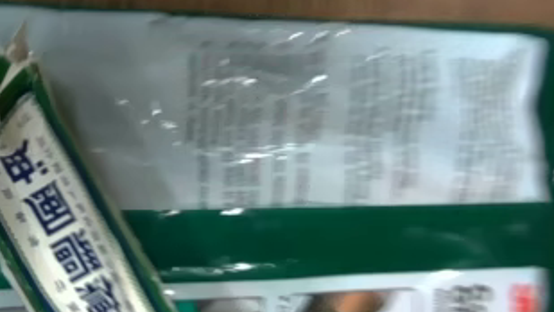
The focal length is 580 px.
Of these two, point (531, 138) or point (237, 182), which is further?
point (531, 138)

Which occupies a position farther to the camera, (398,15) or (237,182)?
(398,15)

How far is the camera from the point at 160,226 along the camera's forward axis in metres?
0.15

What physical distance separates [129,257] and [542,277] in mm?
144

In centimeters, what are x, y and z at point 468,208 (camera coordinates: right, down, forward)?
(5.7, 1.7, 19.1)

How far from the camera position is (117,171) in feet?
0.48

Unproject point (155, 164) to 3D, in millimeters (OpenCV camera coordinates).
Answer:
(-32, 2, 151)

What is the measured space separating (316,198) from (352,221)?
0.01 meters

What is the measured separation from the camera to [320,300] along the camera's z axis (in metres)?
0.17

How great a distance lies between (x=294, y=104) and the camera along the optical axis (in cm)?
16.8

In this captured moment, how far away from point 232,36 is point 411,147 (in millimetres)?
63

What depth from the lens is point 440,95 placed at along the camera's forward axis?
18.9 centimetres

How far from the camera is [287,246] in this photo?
165 mm

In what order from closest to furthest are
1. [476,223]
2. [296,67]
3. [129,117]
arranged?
[129,117] → [296,67] → [476,223]

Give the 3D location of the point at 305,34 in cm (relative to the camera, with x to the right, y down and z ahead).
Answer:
(0.7, -3.3, 17.1)

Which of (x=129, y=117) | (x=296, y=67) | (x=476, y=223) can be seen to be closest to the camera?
(x=129, y=117)

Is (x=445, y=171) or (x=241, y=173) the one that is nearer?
(x=241, y=173)

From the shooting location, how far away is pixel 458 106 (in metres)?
0.19

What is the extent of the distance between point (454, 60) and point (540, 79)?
0.04 meters

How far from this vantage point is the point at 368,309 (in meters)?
0.17

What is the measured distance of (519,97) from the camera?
0.21 m

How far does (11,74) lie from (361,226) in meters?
0.11
